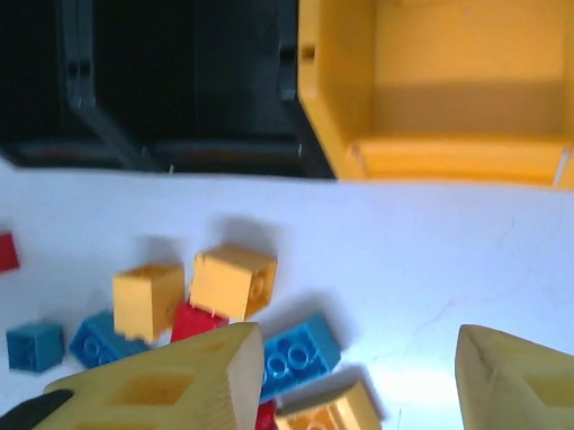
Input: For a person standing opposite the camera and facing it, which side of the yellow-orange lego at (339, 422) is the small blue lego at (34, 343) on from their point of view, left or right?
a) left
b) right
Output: b) right
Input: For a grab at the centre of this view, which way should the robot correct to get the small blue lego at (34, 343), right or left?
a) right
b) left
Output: b) left
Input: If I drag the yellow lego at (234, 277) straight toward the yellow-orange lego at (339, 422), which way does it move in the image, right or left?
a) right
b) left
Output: a) right
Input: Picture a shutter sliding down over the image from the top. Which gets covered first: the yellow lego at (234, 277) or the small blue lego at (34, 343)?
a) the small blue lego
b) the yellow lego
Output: b) the yellow lego
